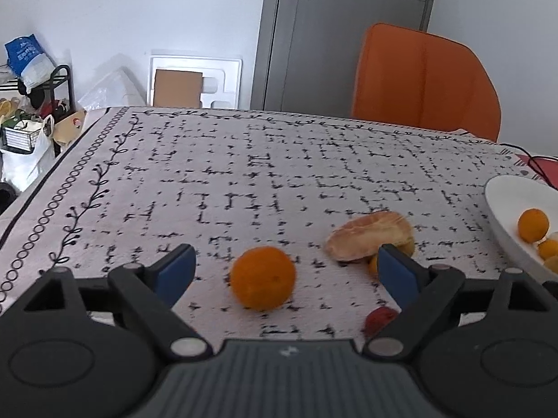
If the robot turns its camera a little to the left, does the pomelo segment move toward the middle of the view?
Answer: no
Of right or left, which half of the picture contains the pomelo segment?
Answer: right
